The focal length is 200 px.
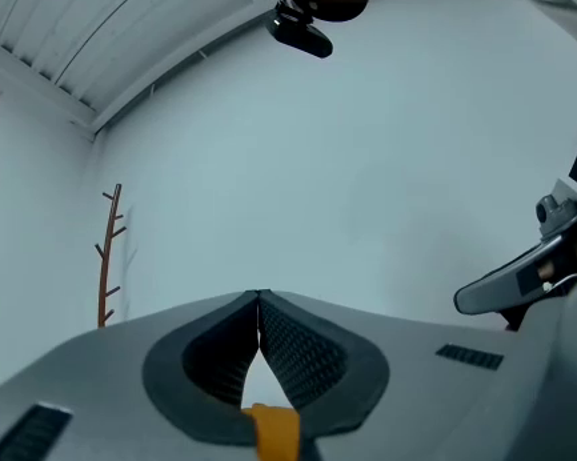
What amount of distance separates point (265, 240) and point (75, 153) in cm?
195.3

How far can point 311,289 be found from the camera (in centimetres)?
65.6

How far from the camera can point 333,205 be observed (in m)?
0.686

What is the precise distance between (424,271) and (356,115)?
0.611 metres

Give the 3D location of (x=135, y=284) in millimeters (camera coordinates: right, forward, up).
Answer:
(-759, 859, -308)

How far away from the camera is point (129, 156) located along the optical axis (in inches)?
43.84

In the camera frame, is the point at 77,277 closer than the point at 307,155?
No

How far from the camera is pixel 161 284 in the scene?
815 mm

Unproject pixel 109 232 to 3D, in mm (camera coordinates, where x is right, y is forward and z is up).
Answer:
(-863, 770, -47)

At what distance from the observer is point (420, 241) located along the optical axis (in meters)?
0.588

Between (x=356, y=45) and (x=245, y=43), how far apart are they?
80.2 centimetres

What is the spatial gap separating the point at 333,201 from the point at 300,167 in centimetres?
18.7

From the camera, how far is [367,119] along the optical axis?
2.303ft

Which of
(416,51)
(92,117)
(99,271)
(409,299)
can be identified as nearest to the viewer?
(409,299)

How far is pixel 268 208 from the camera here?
749 millimetres

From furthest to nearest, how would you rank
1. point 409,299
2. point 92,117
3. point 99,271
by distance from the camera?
point 92,117
point 99,271
point 409,299

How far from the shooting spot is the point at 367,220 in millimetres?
647

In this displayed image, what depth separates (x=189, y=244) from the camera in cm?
81.3

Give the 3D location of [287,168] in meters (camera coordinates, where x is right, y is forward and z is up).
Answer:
(-0.002, 0.758, 0.239)

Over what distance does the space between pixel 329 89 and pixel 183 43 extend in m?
1.237

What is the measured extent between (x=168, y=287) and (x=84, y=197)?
1281mm

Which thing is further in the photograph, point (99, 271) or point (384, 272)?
point (99, 271)

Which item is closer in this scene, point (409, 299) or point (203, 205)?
point (409, 299)
